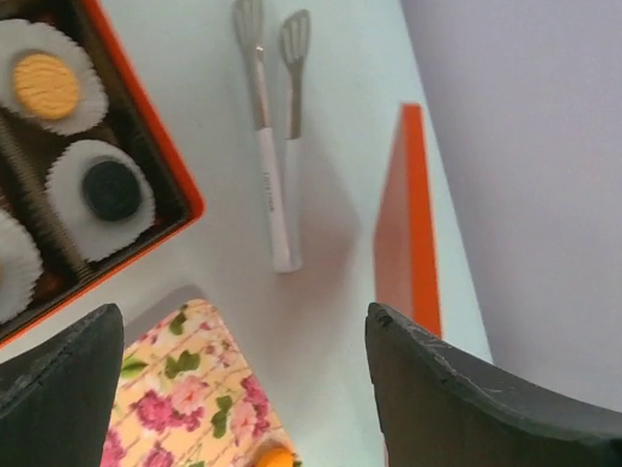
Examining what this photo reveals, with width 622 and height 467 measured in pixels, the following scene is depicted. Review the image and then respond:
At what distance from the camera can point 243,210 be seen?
0.502 m

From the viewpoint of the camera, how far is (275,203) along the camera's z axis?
53.1 cm

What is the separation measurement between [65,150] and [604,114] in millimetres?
681

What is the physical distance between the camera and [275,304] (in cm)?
51.2

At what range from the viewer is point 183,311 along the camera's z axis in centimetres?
42.5

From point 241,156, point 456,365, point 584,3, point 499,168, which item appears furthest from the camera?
point 499,168

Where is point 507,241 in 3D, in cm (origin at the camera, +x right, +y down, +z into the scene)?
(30.0, 1.4, 84.0)

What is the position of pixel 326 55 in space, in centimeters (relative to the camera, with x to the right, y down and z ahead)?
(1.6, -21.8, 64.7)

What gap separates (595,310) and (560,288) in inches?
2.05

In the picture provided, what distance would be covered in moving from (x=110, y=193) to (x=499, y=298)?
0.673 metres

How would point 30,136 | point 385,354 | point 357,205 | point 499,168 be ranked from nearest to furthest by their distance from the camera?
point 385,354 → point 30,136 → point 357,205 → point 499,168

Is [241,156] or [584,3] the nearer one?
[241,156]

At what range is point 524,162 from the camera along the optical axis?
2.632 feet

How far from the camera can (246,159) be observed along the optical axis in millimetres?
516

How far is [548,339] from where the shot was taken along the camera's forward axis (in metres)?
0.828

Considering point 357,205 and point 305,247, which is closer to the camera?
point 305,247

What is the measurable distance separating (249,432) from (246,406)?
0.024 m

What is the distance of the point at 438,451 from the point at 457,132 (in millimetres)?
812

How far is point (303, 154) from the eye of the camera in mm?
584

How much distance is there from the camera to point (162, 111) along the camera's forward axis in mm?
451

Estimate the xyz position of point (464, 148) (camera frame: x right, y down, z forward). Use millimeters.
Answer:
(238, -134, 853)

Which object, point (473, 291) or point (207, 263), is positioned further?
point (473, 291)

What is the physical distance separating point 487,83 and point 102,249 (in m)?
0.653
